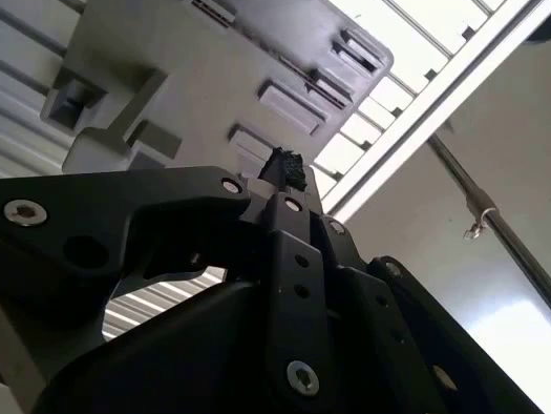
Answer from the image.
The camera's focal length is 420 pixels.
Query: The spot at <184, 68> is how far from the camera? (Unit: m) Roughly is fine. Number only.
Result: 0.33
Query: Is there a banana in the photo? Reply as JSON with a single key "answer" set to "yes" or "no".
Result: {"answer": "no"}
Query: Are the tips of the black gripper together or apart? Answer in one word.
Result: Together
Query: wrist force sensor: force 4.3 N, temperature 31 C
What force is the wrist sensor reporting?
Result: 4.3 N
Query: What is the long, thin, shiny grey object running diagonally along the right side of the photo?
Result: It is a metal pole.
